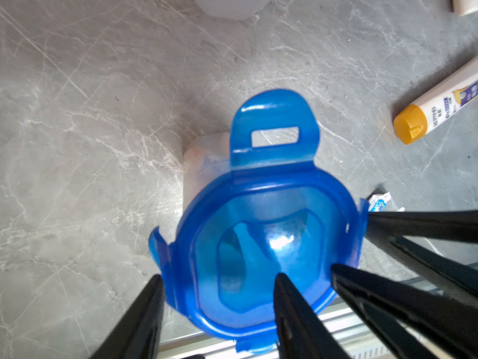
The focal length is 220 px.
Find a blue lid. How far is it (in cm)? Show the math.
Pixel: (276, 218)
Endpoints: (199, 327), (314, 164)
Size in the image = sqrt((314 - 199)^2 + (327 - 164)^2) = 199 px
Real size ≈ 8.0 cm
Depth = focal length * real size / size in the image = 220 * 8.0 / 199 = 8.8 cm
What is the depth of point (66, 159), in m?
0.205
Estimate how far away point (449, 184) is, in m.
0.304
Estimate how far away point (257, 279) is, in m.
0.094
